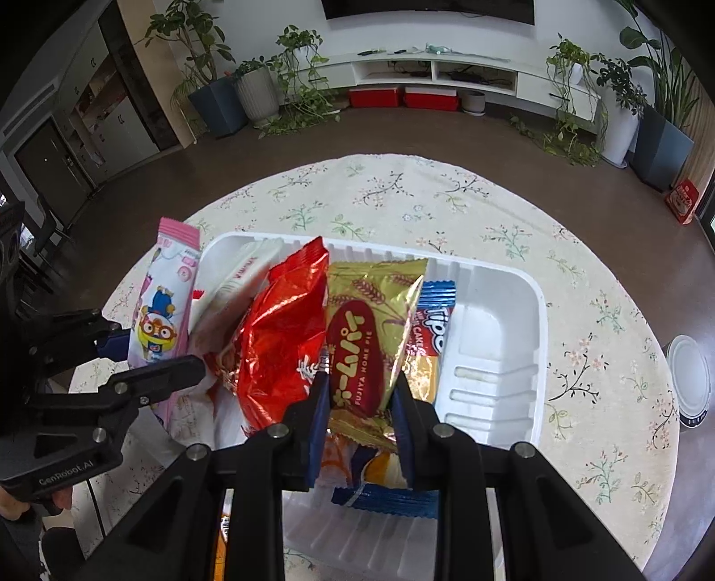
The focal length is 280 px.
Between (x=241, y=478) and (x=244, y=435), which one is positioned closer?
(x=241, y=478)

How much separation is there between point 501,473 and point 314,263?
0.397ft

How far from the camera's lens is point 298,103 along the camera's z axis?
147.5 cm

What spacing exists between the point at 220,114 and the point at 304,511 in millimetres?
2411

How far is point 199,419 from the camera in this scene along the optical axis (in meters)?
0.15

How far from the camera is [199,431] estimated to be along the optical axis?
14.4 centimetres

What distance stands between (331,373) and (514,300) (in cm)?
12.8

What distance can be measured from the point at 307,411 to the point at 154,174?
296.0cm

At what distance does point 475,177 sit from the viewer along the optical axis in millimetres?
248

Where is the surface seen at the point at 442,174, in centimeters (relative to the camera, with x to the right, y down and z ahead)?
(8.7, -14.2, 25.4)

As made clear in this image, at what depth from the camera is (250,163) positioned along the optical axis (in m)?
1.38

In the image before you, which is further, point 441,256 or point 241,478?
point 441,256

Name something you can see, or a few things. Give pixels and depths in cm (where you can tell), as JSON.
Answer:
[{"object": "floral cloth", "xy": [402, 192], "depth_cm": 24.8}, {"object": "red foil packet", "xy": [282, 335], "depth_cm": 12.6}, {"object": "tray", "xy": [501, 322], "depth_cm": 17.0}, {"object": "blue Tipo packet", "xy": [436, 322], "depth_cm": 15.0}, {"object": "white round lid", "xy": [688, 376]}, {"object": "gold Fujiya Home Pie packet", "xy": [367, 331], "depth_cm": 10.8}]

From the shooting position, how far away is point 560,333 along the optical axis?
15.9cm

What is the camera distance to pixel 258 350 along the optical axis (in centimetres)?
12.0

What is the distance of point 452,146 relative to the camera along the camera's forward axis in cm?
113.2

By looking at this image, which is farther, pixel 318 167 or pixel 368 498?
pixel 318 167

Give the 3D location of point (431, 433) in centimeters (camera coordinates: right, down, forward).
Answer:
(2.2, 3.8, 7.6)
